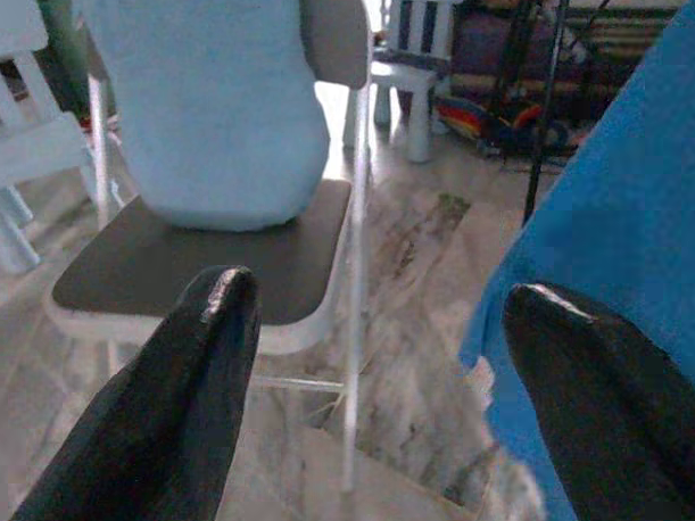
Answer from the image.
Operator: Which one's nearer, the surface at (127, 379) or the surface at (276, 18)?
Robot: The nearer to the camera, of the surface at (127, 379) and the surface at (276, 18), is the surface at (127, 379).
Operator: Compute the depth of the surface at (250, 18) in camera coordinates. Round it.
Robot: The image puts the surface at (250, 18) at a depth of 22 inches.
Operator: What's the distance to the surface at (154, 429) from the camera position? Round it.
Robot: The camera sees the surface at (154, 429) at a depth of 2 inches.
Operator: Which is at less depth: the surface at (669, 414) or the surface at (553, 344)?
Robot: Comparing the surface at (669, 414) and the surface at (553, 344), the smaller distance from the camera belongs to the surface at (669, 414).
Operator: Where along the depth axis is the surface at (451, 249), counting from the camera? Round it.
Robot: The surface at (451, 249) has a depth from the camera of 49 inches.
